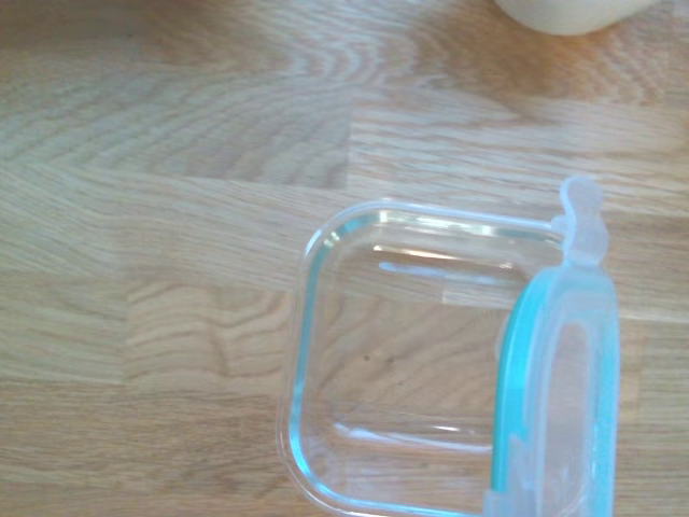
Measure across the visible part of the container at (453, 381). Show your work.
True span ≈ 15.9 cm
Edge pixels: (293, 347), (618, 347)
Apparent span = 618 - 293 = 325 px
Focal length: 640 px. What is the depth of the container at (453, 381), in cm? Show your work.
Distance from the camera = focal length × true span / apparent span = 640 × 15.9 / 325 = 31.3 cm
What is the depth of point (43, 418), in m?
0.311
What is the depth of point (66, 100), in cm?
30.6
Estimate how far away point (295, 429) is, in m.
0.315
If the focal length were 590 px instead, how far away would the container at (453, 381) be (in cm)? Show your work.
Distance from the camera = focal length × true span / apparent span = 590 × 15.9 / 325 = 28.9 cm
